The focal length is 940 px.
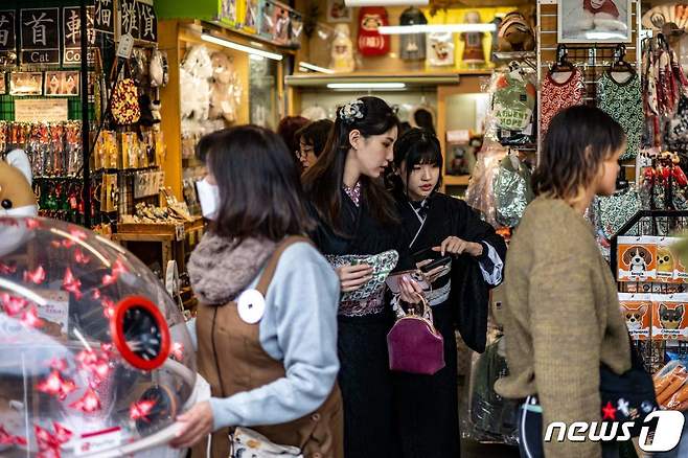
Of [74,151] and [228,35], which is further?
[228,35]

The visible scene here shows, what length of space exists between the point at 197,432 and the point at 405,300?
158cm

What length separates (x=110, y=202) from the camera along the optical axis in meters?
5.50

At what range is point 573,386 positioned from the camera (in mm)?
2311

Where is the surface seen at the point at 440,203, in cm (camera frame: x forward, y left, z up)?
(418, -43, 11)

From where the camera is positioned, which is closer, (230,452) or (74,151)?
(230,452)

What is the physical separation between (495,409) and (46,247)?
3.12 meters

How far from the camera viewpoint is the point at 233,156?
7.30ft

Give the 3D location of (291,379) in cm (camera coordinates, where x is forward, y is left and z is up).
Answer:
(217, 12, -34)

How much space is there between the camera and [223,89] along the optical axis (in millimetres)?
7746

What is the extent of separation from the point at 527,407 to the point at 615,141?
736mm

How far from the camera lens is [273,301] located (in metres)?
2.22

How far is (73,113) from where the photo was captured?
5.32m

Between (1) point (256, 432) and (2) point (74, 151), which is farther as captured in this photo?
(2) point (74, 151)

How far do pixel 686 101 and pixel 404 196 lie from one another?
2155 mm

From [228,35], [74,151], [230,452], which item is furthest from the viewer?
[228,35]

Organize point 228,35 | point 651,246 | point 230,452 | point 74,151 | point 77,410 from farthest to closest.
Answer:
1. point 228,35
2. point 74,151
3. point 651,246
4. point 230,452
5. point 77,410

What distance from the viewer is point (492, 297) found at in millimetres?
4977

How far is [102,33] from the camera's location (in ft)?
17.3

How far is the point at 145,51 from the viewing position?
5977mm

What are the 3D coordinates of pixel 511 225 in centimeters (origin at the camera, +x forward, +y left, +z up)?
(500, -89, 2)

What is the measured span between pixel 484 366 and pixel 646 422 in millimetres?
2221

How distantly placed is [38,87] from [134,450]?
3728mm
